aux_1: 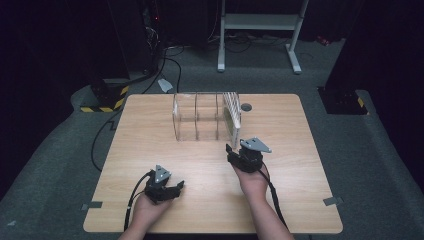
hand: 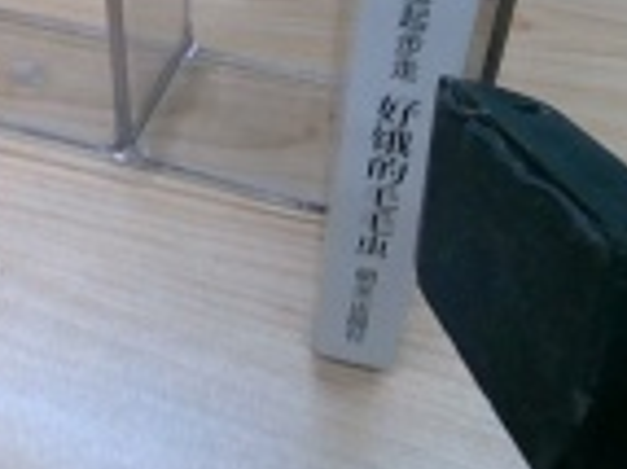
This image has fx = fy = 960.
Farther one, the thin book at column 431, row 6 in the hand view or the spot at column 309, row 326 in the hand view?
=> The spot at column 309, row 326 in the hand view is deeper.
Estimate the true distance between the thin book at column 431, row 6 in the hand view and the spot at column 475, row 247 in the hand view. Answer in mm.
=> It's about 50 mm.
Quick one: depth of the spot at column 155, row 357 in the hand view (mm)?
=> 207 mm, roughly.
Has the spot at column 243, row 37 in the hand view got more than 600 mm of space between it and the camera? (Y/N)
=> N
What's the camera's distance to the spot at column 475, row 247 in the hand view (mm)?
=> Looks like 98 mm.
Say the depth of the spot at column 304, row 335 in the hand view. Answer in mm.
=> Maybe 213 mm.
